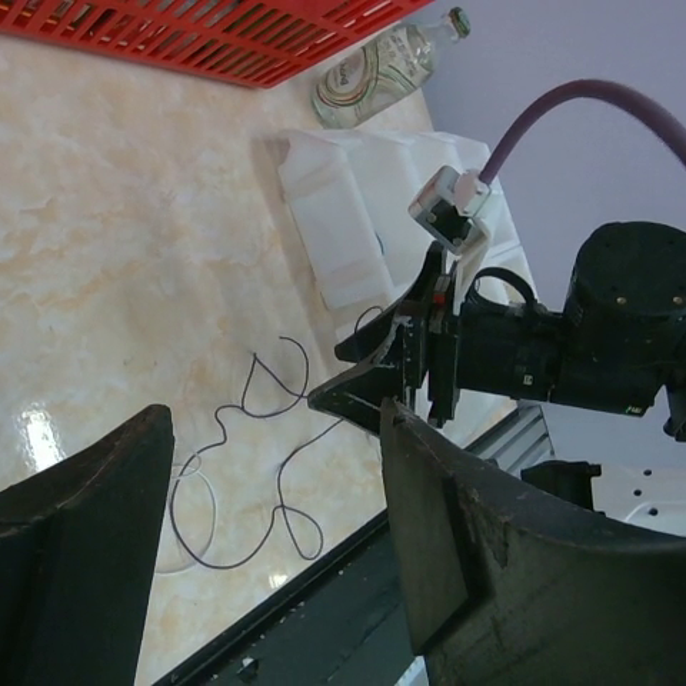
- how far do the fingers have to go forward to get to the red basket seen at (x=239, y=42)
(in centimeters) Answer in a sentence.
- Moving straight along its axis, the tool tip reaches the level of the red basket seen at (x=239, y=42) after 37.8 cm.
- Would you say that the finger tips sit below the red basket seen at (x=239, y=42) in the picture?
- Yes.
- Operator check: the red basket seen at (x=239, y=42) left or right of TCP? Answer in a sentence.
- From the hand's current position, the red basket seen at (x=239, y=42) is to the left.
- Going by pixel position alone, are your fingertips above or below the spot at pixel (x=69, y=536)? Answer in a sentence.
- The fingertips appear above the spot at pixel (x=69, y=536) in the shot.
